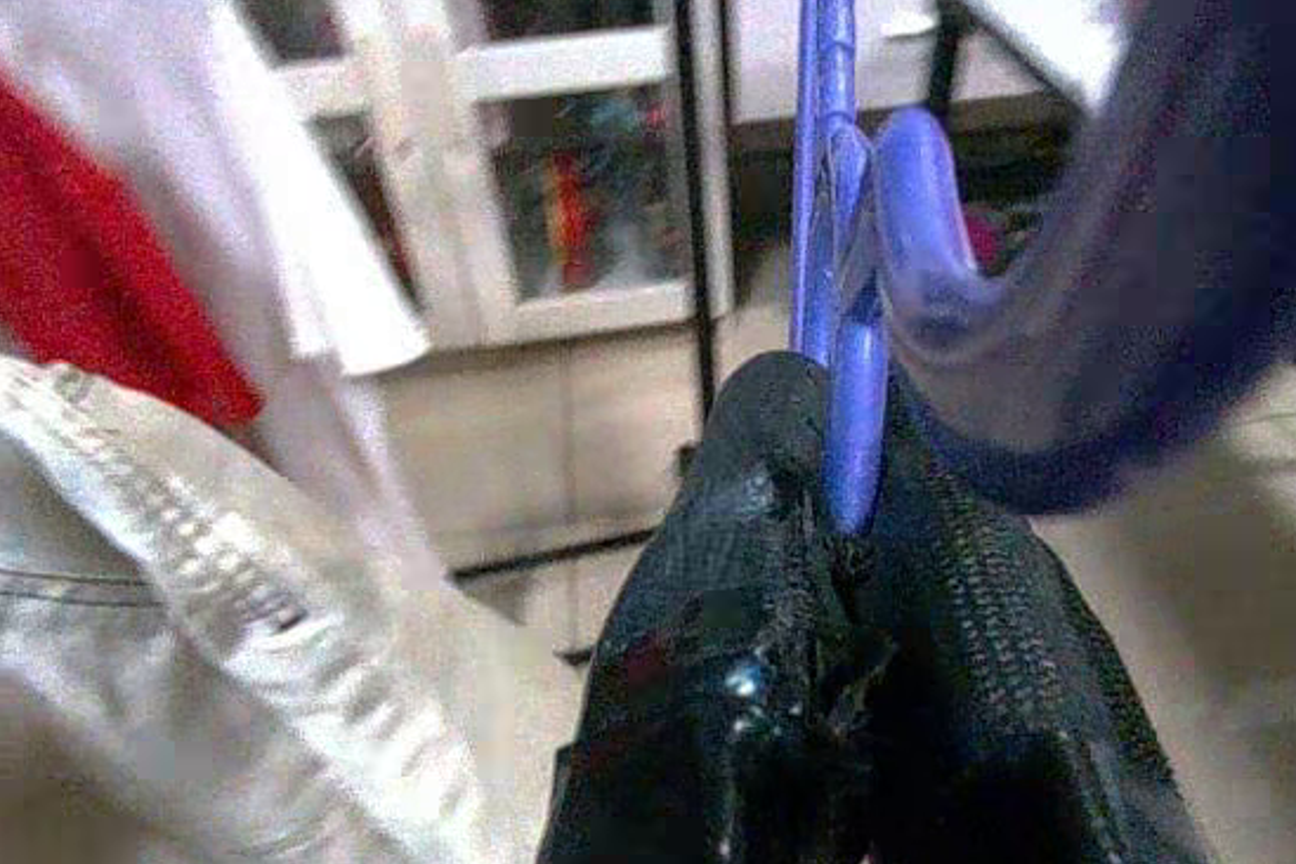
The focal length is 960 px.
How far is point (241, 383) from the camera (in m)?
0.64
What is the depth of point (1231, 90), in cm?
5.1
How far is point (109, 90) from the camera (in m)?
0.60
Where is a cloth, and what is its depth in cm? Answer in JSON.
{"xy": [83, 284], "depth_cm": 57.7}
